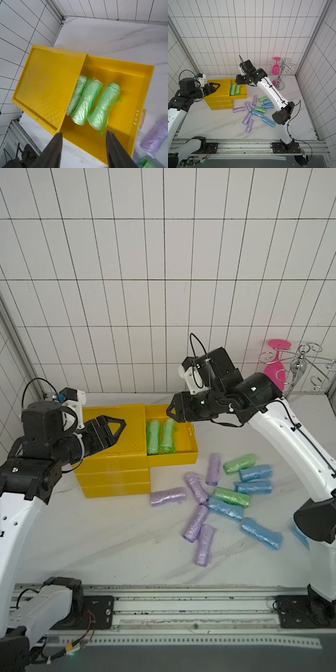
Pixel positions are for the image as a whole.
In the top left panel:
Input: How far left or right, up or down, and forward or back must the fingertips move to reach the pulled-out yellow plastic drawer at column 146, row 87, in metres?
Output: right by 0.117 m, up by 0.004 m, forward by 0.094 m
